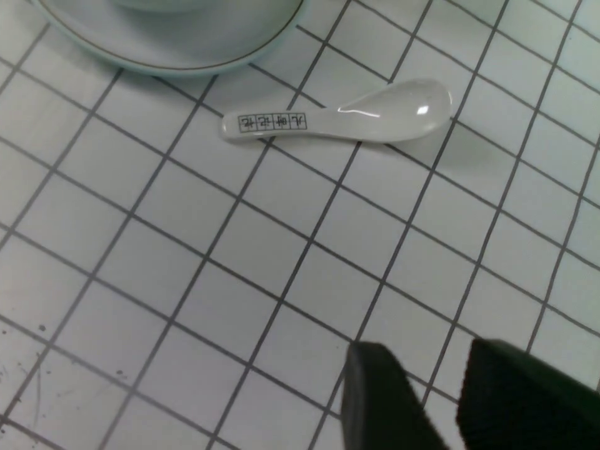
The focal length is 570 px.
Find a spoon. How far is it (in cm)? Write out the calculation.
Location: (399, 113)
Edges: (253, 138), (451, 102)
Span in pixels = √((451 - 253)² + (138 - 102)²) = 201 px
Actual span ≈ 11.7 cm
Depth = focal length · actual span / span in pixels = 570 · 11.7 / 201 = 33.2 cm
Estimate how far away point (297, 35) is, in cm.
35.9
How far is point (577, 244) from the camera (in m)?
0.361
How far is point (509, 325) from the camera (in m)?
0.339
